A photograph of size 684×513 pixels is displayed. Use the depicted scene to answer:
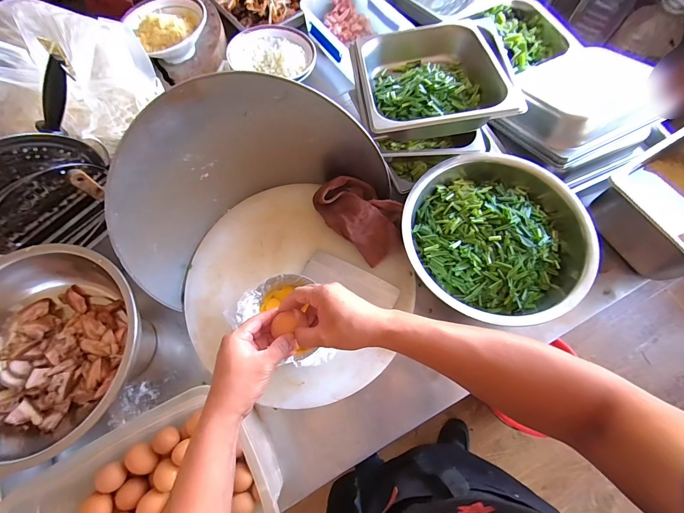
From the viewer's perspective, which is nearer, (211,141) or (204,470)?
(204,470)

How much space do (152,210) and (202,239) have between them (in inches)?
6.40

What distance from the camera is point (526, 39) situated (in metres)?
0.819

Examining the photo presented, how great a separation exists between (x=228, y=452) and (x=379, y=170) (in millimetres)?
512

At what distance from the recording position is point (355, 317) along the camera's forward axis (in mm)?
380

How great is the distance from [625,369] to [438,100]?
156.0cm

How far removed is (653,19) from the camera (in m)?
1.417

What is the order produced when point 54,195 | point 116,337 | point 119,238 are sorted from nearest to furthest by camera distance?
point 119,238
point 116,337
point 54,195

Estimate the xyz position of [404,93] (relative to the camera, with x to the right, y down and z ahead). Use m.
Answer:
(0.126, -0.325, 0.630)

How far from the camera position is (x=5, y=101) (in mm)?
627

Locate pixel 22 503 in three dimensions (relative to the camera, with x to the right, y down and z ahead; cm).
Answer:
(-44.4, 34.5, 44.0)

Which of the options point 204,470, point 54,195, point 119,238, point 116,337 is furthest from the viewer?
point 54,195

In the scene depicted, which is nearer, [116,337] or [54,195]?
[116,337]

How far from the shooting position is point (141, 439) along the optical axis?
53.0 centimetres

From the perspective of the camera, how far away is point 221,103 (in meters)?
0.494

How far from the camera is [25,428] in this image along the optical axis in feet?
1.639

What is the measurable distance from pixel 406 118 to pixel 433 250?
0.893 ft

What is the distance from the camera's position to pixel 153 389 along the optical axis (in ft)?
2.070

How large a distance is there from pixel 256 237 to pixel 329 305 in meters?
0.368

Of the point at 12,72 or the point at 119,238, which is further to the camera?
the point at 12,72

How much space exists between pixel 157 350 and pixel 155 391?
0.081m

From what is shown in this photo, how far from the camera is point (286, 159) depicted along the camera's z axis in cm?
67.7

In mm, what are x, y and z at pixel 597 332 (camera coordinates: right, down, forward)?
(1145, 339, 1414)
